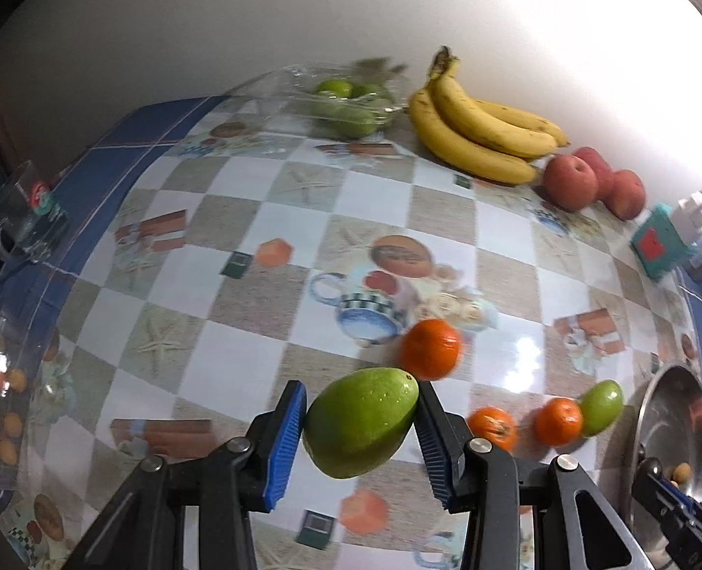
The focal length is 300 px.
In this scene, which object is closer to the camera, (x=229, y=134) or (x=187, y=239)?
(x=187, y=239)

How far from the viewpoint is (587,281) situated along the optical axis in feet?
0.818

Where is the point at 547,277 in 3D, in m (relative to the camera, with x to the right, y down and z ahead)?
(0.189, -0.011, 0.247)

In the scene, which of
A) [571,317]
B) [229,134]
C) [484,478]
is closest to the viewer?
[484,478]

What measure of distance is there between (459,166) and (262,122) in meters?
0.261

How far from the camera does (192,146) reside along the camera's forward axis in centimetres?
32.7

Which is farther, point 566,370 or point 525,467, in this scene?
point 566,370

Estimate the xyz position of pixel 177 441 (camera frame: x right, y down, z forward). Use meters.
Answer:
(-0.120, 0.104, 0.161)

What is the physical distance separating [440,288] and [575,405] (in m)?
0.141

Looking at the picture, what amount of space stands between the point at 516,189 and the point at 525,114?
0.110m

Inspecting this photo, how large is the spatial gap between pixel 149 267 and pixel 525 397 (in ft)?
1.104

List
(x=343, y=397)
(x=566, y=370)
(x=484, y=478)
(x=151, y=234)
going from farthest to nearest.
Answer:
(x=151, y=234) → (x=566, y=370) → (x=343, y=397) → (x=484, y=478)

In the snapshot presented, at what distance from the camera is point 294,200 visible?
0.274 meters

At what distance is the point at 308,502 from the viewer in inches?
5.87

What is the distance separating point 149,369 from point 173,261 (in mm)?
98

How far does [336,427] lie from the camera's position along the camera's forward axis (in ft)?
0.304

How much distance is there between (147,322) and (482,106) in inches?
16.50

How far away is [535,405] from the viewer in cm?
18.6

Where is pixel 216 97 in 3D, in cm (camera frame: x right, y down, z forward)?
(-23.3, -33.2, 41.7)

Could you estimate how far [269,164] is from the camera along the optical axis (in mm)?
302

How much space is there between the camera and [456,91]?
0.918 feet

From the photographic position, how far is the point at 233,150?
31.7cm

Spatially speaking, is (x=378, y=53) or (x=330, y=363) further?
(x=378, y=53)
